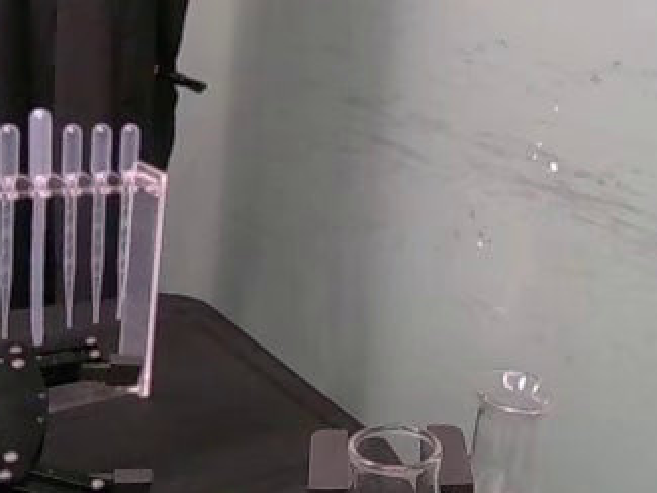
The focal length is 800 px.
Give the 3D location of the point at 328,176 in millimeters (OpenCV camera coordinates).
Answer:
(0, -103, 1155)

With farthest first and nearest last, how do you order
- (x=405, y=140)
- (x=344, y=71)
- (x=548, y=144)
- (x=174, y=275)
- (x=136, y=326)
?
(x=174, y=275) > (x=344, y=71) > (x=405, y=140) > (x=548, y=144) > (x=136, y=326)

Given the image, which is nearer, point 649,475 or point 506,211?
point 649,475

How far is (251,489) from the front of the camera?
578mm

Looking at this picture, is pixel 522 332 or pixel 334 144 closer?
pixel 522 332

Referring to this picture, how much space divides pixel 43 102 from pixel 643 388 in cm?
77.2

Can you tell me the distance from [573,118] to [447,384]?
371 mm

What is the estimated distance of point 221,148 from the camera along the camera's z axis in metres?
1.408

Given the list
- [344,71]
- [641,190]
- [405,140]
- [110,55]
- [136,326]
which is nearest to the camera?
[136,326]

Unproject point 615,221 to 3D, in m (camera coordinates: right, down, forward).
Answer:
(0.279, -0.025, 0.771)

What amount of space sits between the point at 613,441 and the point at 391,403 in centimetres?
34.7

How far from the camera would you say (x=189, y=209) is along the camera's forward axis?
5.045 feet

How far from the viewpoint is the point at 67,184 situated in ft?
1.949

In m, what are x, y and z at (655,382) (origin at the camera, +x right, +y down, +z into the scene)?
(0.307, 0.127, 0.755)

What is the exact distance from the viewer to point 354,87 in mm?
1084

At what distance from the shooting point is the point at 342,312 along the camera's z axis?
1160 mm

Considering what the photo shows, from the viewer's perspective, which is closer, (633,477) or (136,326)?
(136,326)

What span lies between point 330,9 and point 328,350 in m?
0.499

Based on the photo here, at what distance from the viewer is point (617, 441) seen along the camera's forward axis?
0.799 m

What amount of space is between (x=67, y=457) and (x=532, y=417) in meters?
0.344

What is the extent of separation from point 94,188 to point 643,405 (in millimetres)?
543

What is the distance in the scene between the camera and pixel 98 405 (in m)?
0.662

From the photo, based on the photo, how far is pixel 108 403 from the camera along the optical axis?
0.667 m
